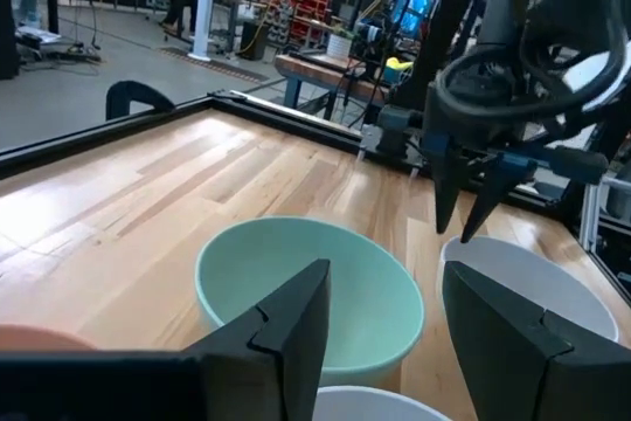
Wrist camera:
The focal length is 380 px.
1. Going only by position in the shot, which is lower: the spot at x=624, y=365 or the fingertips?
The spot at x=624, y=365.
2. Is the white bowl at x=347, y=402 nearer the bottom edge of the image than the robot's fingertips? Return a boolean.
True.
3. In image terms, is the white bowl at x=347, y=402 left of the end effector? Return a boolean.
True
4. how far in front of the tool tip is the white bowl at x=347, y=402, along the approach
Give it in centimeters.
Around 4.2 cm.
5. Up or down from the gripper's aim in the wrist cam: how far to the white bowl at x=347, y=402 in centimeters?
Down by 9.1 cm.
